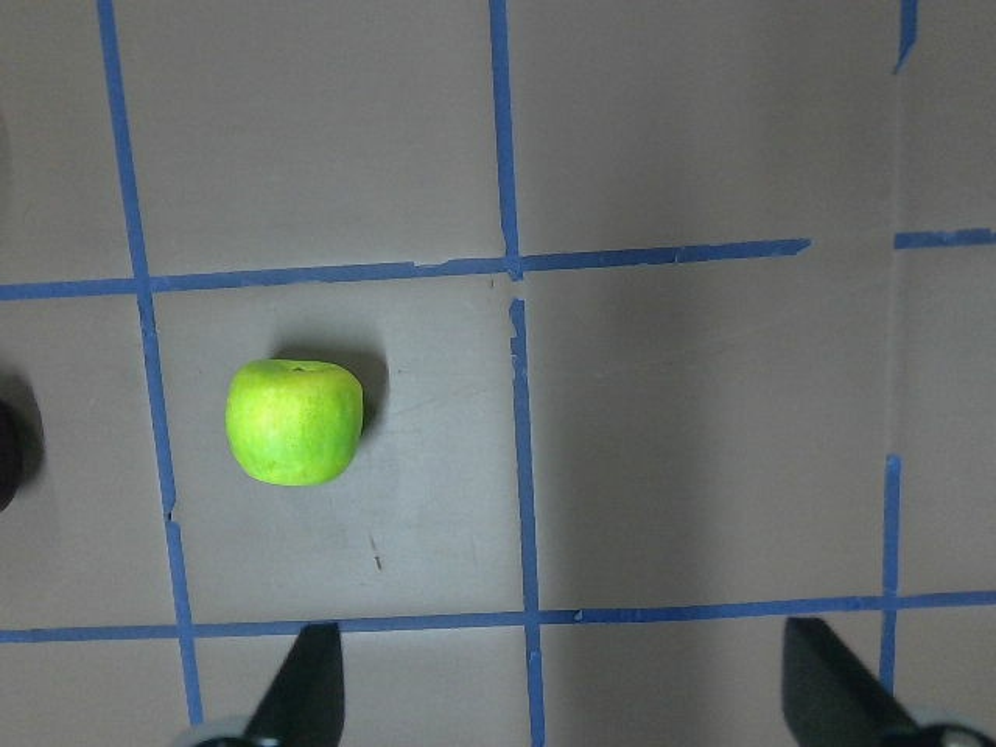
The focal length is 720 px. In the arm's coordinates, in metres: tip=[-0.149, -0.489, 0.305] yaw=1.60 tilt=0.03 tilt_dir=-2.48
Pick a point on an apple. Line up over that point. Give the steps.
Apple: pixel (291, 411)
Where the gripper would land: (534, 422)
Gap right in the picture ≈ -0.134 m
Gap up in the picture ≈ 0.020 m
Picture right, in the arm's axes = (cos(yaw), sin(yaw)) = (cos(1.60), sin(1.60)) = (-0.029, 1.000)
Picture up, in the arm's axes = (-sin(yaw), cos(yaw)) = (-1.000, -0.029)
Move = gap right × picture right + gap up × picture up = -0.134 × (-0.029, 1.000) + 0.020 × (-1.000, -0.029) = (-0.016, -0.135) m
Goal = tip + move = (-0.149, -0.489) + (-0.016, -0.135) = (-0.165, -0.624) m
Length of the move = √((-0.016)² + (-0.135)²) = 0.136 m
Lined up before moving (within 0.02 m)? 0.136 ≥ 0.02, so no
